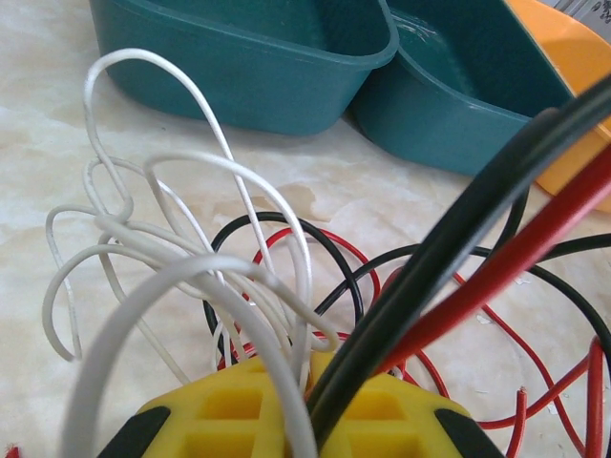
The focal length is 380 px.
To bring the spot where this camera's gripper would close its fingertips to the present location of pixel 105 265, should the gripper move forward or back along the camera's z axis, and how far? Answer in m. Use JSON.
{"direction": "forward", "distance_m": 0.046}

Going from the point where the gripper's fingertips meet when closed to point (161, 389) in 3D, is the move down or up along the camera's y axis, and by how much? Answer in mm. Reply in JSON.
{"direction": "down", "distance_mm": 23}

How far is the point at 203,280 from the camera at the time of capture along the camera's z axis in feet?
0.196

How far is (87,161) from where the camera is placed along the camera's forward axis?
176mm

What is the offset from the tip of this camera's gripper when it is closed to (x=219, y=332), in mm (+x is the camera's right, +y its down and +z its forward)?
(-33, 6, 57)

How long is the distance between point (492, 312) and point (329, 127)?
14.6cm

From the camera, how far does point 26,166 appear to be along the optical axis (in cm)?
16.4

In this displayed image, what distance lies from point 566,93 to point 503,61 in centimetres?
7.7

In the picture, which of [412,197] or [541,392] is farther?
[412,197]

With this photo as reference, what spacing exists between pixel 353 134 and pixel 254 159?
0.084 meters

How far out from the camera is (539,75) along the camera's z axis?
0.293 metres

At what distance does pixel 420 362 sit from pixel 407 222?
0.086 meters

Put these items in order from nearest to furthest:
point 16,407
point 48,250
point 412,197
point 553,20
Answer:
point 16,407 → point 48,250 → point 412,197 → point 553,20

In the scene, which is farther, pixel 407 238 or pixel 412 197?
pixel 412 197

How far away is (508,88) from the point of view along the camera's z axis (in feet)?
1.049

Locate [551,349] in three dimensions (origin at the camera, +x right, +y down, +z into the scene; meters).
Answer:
(0.149, 0.070, 0.220)

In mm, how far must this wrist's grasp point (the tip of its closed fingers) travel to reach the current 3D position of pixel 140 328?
79

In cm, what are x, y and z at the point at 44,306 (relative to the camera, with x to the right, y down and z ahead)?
(-9.2, 2.7, 13.4)

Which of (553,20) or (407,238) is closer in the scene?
(407,238)

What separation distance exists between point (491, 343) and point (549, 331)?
0.169 ft

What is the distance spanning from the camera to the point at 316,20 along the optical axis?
307mm

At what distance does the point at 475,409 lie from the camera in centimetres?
17.9

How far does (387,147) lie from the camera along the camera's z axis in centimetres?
25.3

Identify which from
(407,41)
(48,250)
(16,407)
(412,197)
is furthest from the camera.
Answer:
(407,41)

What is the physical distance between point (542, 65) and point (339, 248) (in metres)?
0.238

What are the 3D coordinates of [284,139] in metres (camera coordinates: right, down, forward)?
(-0.009, -0.057, 0.233)

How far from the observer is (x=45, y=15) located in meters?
0.216
